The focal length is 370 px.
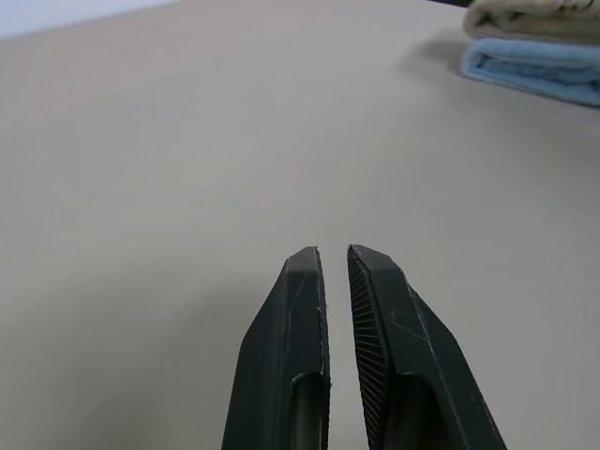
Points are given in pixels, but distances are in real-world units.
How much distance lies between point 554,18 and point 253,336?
1.289 ft

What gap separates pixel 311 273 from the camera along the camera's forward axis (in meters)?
0.08

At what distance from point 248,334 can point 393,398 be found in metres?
0.03

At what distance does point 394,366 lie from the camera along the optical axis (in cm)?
5.9

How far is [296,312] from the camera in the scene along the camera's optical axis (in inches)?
2.64

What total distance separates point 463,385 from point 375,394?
0.051 feet

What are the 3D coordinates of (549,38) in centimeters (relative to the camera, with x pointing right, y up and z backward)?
(22.2, 16.7, -32.4)

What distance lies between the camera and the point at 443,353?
62 millimetres

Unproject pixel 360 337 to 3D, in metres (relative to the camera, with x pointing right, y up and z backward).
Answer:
(0.013, -0.023, -0.077)

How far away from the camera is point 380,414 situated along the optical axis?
0.06 metres

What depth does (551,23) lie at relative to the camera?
1.045ft

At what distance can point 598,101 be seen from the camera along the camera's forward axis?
325 mm

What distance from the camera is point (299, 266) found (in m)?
0.08

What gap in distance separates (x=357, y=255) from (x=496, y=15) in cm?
36.9

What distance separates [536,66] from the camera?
340 millimetres

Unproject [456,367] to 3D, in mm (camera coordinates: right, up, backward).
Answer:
(26, -23, -61)
